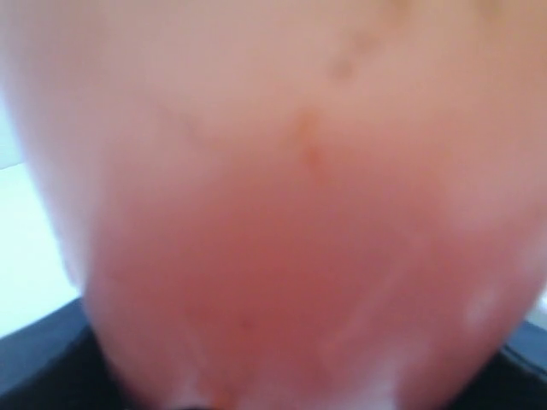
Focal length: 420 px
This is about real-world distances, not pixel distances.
the spot at pixel (13, 222) → the spot at pixel (27, 260) length: 2.2 in
viewer distance to the spot at pixel (30, 284): 11.3 in
shallower of the spot at pixel (13, 222) and the spot at pixel (52, 277): the spot at pixel (52, 277)
distance between the spot at pixel (30, 284) and the spot at pixel (52, 277): 0.6 in
distance camera to the spot at pixel (27, 260): 12.0 in
depth reading for the spot at pixel (31, 272): 11.6 in
